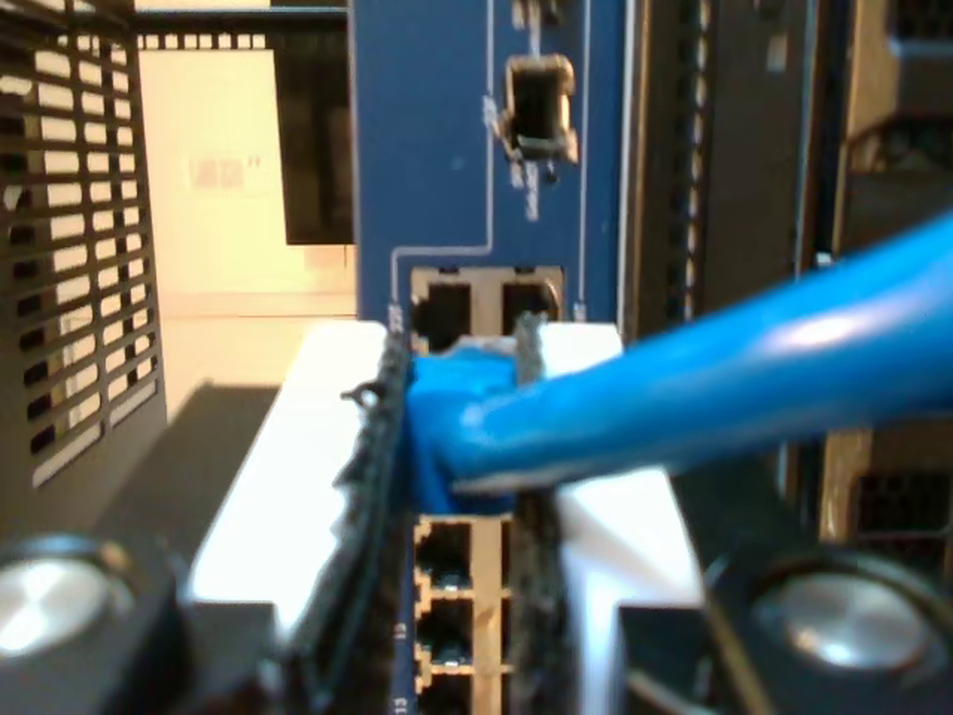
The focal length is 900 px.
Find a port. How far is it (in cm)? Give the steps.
Location: (533, 127)
Opposite edges: (535, 57), (538, 160)
Span in pixels = √((538 − 535)² + (160 − 57)²) = 103 px
Physical span ≈ 1.6 cm
Depth = focal length × physical span ÷ span in pixels = 900 × 1.6 ÷ 103 = 14.0 cm
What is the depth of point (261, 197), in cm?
221.2
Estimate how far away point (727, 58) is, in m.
0.136
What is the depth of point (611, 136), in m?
0.147
